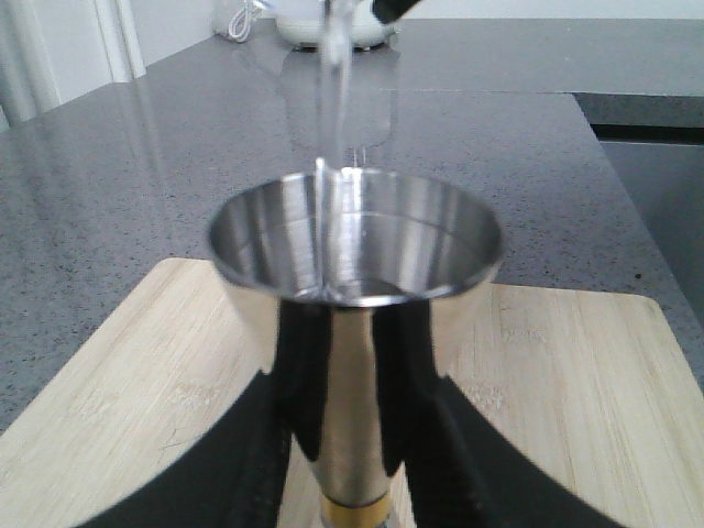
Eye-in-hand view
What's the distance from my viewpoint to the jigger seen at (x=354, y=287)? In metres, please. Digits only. 0.110
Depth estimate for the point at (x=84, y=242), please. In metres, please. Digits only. 0.385
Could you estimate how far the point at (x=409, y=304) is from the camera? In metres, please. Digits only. 0.067
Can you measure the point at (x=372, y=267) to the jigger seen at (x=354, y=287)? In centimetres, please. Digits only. 0.5
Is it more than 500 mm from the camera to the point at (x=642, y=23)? Yes
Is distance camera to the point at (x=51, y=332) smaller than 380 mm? Yes
